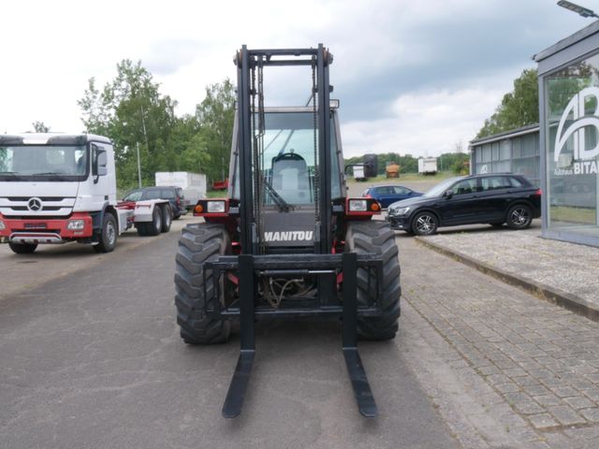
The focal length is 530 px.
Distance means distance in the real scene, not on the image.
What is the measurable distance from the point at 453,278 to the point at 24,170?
9.30 meters

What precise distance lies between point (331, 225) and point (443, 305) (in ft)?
7.69

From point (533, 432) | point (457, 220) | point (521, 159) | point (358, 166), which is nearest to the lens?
point (533, 432)

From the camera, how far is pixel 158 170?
54281 millimetres

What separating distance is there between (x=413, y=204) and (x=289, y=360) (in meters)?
11.1

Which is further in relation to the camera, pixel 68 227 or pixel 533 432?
pixel 68 227

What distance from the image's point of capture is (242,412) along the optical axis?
146 inches

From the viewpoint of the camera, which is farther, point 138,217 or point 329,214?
point 138,217

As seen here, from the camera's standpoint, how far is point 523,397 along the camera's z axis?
379cm

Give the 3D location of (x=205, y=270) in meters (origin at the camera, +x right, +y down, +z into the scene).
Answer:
(-0.80, 0.40, 4.51)

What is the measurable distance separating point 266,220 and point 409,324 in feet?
6.82

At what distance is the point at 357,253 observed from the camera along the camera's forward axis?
14.9 feet

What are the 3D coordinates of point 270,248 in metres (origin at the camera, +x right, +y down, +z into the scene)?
(-0.28, 0.23, 5.06)

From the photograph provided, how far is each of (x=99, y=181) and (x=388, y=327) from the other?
9.43 meters

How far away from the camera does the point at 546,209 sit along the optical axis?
475 inches

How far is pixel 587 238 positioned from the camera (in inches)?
415

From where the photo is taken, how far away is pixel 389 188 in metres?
25.5

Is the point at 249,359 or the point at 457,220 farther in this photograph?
the point at 457,220

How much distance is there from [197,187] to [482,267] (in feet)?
123

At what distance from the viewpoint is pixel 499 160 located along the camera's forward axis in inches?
1051

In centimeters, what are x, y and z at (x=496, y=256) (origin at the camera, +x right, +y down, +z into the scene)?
(365, 60, 977)

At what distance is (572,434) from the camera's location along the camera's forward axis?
10.6ft

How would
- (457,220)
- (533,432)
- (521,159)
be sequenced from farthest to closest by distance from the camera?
(521,159)
(457,220)
(533,432)
